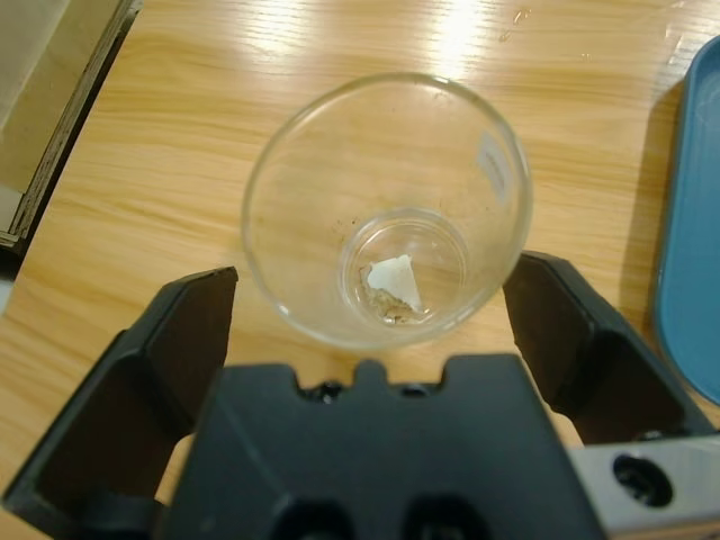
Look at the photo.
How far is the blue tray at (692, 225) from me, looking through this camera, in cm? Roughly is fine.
14
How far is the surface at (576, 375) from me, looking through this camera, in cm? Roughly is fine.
8
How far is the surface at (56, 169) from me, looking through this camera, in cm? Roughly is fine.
42
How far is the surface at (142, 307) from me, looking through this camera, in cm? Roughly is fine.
19
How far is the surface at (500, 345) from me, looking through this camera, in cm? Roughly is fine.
15
